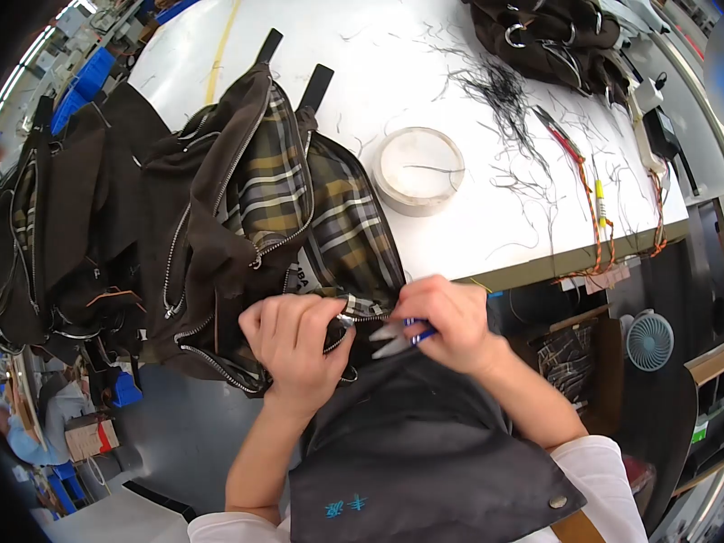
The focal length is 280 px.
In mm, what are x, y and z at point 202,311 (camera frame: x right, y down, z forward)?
(-125, 31, 190)

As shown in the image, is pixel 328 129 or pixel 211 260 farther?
pixel 328 129

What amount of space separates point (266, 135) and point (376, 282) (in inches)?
7.55

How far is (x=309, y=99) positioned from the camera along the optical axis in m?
0.26

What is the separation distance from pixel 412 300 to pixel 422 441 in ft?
0.58

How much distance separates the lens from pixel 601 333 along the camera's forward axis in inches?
24.59

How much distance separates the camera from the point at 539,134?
27.5 cm

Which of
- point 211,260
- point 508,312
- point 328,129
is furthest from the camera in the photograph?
point 508,312

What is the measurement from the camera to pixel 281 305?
0.644 feet

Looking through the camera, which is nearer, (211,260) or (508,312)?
(211,260)

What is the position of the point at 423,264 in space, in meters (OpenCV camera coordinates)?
(0.064, -0.007, 0.287)

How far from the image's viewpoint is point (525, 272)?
27.0 centimetres

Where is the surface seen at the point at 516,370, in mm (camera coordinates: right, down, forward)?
(155, 101, 238)

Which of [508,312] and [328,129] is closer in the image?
[328,129]

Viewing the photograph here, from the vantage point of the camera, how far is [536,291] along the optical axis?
86.4cm

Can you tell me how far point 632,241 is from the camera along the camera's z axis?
24.1 cm

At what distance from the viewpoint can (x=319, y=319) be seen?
0.19m

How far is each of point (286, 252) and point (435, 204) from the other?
14.2 centimetres

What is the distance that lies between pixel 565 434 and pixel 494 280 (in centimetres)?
20.8

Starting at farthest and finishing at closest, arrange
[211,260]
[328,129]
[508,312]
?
[508,312] > [328,129] > [211,260]

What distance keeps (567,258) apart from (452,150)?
182 mm

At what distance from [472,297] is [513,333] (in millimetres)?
802

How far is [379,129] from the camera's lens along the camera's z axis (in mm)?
307
